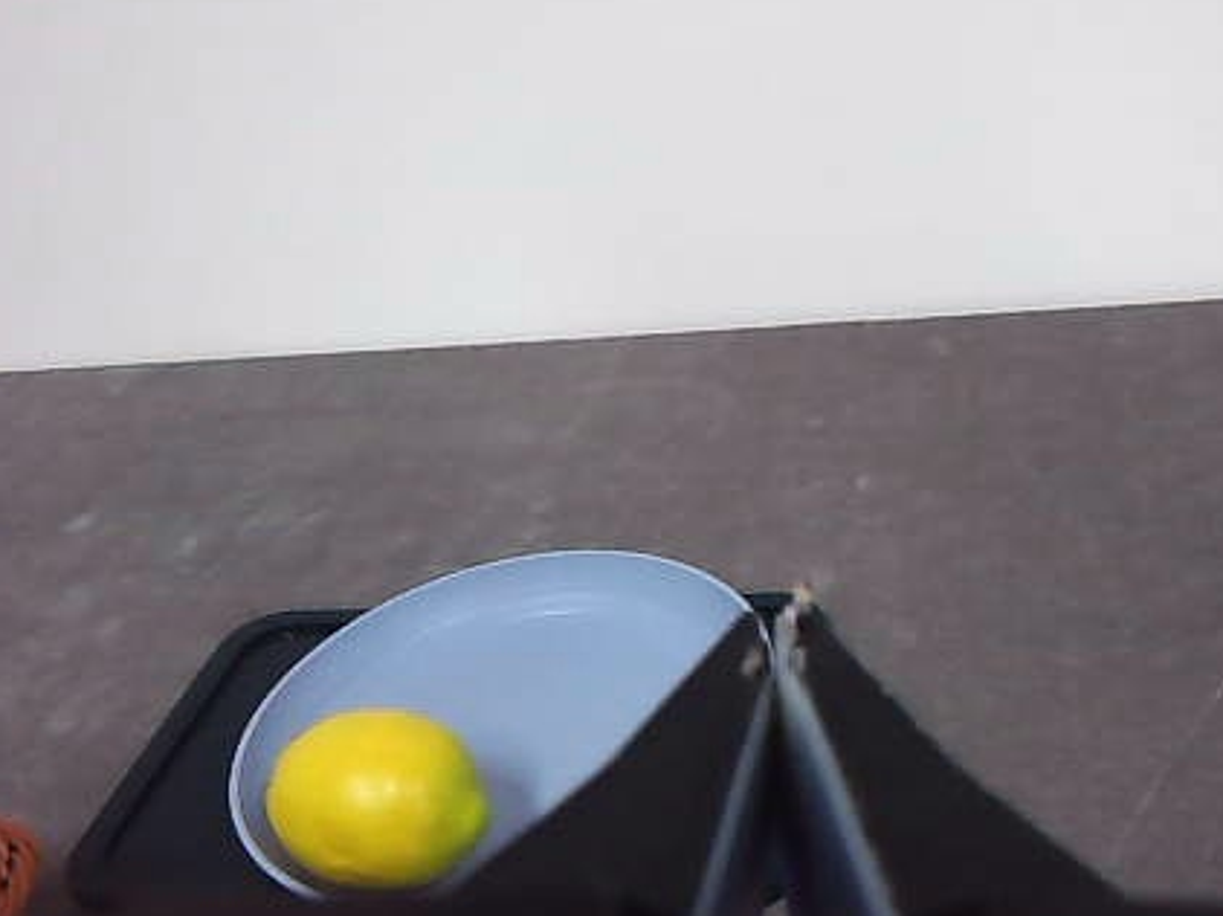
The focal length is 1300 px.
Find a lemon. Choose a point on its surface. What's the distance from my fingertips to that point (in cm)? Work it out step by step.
Where the fingertips would meet: pixel (787, 706), depth ≈ 12.3 cm
Lemon: pixel (378, 801), depth ≈ 41.4 cm
Ahead = object depth - fingertip depth = 41.4 - 12.3 = 29.1 cm
Right of the fingertips ≈ -12.7 cm
Down from the fingertips ≈ 9.9 cm
Distance = sqrt(ahead^2 + right^2 + down^2) = sqrt(29.1^2 + (-12.7)^2 + 9.9^2) = 33.3 cm
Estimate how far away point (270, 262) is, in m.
0.83
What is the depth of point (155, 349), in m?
0.87
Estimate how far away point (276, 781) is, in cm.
43.1
